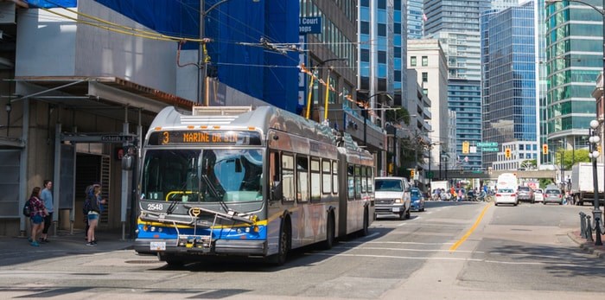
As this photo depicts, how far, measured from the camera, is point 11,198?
22.4 metres

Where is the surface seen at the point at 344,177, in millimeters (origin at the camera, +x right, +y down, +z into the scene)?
(1241, 819, 22188)

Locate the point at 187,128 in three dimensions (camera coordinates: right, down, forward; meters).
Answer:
(-2.24, -0.42, 14.65)

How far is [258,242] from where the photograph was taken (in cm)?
1418

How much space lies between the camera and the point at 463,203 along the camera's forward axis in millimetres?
74250

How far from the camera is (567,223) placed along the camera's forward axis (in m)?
37.2

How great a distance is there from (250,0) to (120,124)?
48.6 ft

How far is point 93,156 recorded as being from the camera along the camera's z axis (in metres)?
27.2

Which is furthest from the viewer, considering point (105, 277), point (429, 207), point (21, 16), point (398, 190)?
point (429, 207)

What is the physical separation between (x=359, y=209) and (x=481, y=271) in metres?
9.25

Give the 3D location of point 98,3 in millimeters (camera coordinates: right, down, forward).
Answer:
(-6412, -4601, 23609)

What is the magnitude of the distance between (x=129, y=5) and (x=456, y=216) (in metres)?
22.9

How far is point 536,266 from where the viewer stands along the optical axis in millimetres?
17047

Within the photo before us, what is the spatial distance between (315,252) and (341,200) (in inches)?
113

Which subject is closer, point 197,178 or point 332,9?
point 197,178

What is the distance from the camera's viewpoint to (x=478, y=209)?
52.7 metres

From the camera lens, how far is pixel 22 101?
2222 cm

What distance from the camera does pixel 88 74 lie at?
74.4 feet

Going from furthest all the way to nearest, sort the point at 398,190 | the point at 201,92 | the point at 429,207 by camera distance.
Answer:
the point at 429,207 → the point at 398,190 → the point at 201,92

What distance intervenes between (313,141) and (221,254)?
5182 millimetres

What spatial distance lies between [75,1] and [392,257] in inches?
472

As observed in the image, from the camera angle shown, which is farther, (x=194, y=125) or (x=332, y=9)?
(x=332, y=9)

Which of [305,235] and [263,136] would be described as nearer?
[263,136]
